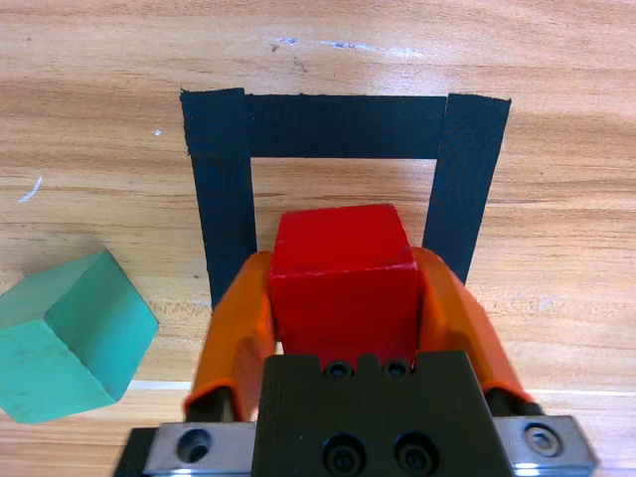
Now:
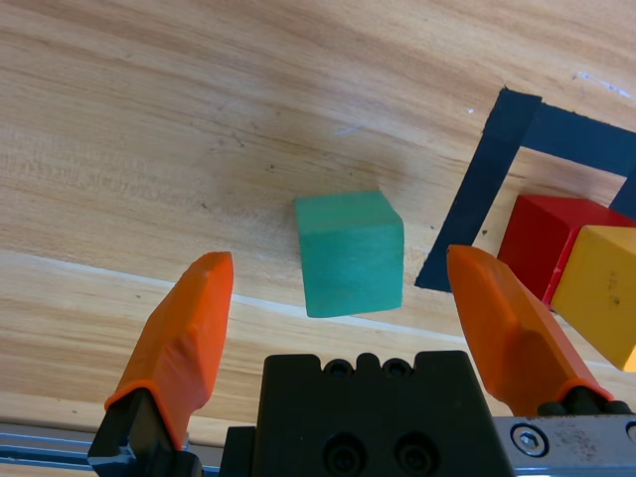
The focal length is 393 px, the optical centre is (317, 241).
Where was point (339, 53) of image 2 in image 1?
out of view
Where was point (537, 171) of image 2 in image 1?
[293, 182]
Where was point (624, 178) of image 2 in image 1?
[431, 161]
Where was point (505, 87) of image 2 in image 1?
[184, 91]
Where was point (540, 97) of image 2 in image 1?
[240, 89]
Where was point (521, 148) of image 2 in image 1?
[253, 160]
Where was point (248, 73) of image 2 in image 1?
out of view
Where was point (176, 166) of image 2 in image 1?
out of view
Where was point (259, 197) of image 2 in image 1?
out of view
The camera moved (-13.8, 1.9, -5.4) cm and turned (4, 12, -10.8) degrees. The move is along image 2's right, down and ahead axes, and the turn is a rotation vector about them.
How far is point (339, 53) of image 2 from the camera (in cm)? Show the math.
Same point in image 1: out of view, so can't triangulate
Depth by eye ≈ 15.7 cm
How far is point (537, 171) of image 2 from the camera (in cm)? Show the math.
Same point in image 1: (293, 182)
Lens distortion: small
Corrected for the turn = (293, 182) rotated by (-4, -12, 10.8) degrees = (218, 197)
Shift in x = 218 − 537 = -319 px
Pixels from centre = 218 − 317 = -99 px
Depth = (focal length × move right − pixels from centre × move ahead) ÷ shift = (393 × (-13.8) − (-99) × (-5.4)) ÷ (-319) = (-5423.4 − 534.6) ÷ (-319) = -5958 ÷ (-319) = 18.7 cm
